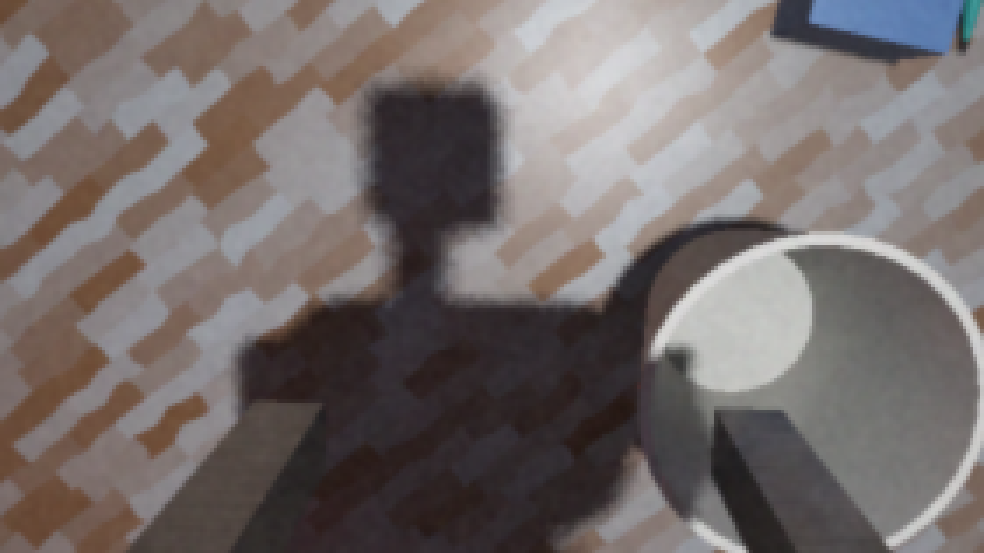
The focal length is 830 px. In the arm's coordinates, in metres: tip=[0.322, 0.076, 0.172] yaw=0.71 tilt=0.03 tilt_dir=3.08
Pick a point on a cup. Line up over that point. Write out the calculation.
Cup: pixel (814, 358)
Where the gripper would land: (533, 280)
Error right in the picture ≈ 0.102 m
Error up in the picture ≈ -0.023 m
Picture right, in the arm's axes = (cos(yaw), sin(yaw)) = (cos(0.71), sin(0.71)) = (0.758, 0.652)
Picture up, in the arm's axes = (-sin(yaw), cos(yaw)) = (-0.652, 0.758)
Move = error right · picture right + error up · picture up = 0.102 · (0.758, 0.652) + (-0.023) · (-0.652, 0.758) = (0.092, 0.049) m
New position = tip + move = (0.322, 0.076) + (0.092, 0.049) = (0.414, 0.125) m
Length of the move = √(0.092² + 0.049²) = 0.104 m
Lined up to begin with (within 0.02 m)? 0.104 ≥ 0.02, so no
